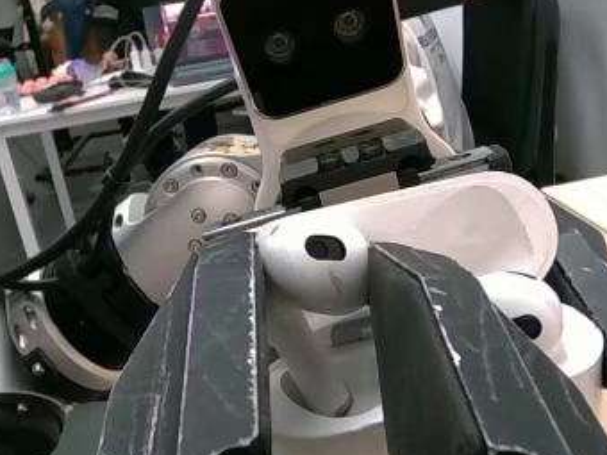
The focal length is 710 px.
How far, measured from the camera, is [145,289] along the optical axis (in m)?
0.262

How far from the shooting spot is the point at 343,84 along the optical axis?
0.561 feet

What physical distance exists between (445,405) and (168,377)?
26 mm

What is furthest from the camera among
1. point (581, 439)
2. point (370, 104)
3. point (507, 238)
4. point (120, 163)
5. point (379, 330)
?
point (120, 163)

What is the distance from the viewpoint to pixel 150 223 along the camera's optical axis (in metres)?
0.256

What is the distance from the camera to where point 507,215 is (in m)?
0.123

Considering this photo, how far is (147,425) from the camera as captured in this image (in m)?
0.061

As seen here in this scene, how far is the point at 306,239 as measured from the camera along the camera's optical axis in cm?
9.9

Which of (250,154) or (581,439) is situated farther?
(250,154)

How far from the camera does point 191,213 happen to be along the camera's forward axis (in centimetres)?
25.1

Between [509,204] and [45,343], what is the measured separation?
0.204 m

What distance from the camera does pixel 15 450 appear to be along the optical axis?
27.4 centimetres

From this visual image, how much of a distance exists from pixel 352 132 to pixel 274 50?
0.099 feet

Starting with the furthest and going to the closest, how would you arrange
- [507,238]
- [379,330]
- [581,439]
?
1. [507,238]
2. [379,330]
3. [581,439]

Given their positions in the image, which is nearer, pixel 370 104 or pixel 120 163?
pixel 370 104

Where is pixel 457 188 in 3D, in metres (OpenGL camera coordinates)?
(0.026, 0.007, -0.123)

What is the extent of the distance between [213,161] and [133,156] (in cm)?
3.3

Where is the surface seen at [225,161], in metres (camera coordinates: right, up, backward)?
(-0.027, 0.023, -0.248)

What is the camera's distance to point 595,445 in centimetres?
6.3

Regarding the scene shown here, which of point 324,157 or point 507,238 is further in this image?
point 324,157

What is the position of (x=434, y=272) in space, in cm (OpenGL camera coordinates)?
(1.5, -0.5, -8.2)

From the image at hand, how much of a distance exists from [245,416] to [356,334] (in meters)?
0.055
